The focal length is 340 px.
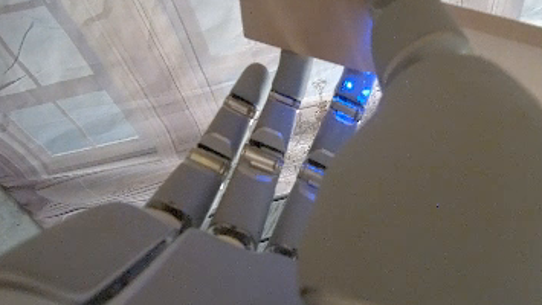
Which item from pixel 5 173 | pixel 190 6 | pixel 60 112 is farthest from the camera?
pixel 5 173

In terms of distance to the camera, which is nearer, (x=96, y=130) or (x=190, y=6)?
(x=190, y=6)

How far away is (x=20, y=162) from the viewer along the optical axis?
0.731 meters

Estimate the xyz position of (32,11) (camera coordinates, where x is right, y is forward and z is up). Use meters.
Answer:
(-0.326, 0.532, 0.180)

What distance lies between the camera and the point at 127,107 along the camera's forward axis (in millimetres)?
653

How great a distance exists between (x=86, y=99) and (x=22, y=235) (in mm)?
413

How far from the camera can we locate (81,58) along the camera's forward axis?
1.919ft

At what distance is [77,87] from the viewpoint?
0.619 metres

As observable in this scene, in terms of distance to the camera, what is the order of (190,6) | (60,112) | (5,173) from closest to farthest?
(190,6) < (60,112) < (5,173)

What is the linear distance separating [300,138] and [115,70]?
1.148 ft

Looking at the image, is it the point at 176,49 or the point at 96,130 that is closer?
the point at 176,49

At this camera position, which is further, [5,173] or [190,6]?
[5,173]

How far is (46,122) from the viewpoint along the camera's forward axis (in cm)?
66.8

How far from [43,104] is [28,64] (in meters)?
0.072

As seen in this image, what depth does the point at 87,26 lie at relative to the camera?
1.802 feet

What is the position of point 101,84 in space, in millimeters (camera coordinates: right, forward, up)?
(-278, 618, 103)

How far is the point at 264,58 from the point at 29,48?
1.147 feet

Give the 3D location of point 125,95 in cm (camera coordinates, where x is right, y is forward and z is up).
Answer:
(-24.6, 63.5, 9.0)

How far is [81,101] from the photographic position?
2.097 ft

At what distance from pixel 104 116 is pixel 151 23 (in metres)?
0.206

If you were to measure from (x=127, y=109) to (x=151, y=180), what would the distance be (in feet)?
0.607

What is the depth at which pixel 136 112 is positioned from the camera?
0.661 meters

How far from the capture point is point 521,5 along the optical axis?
0.543m
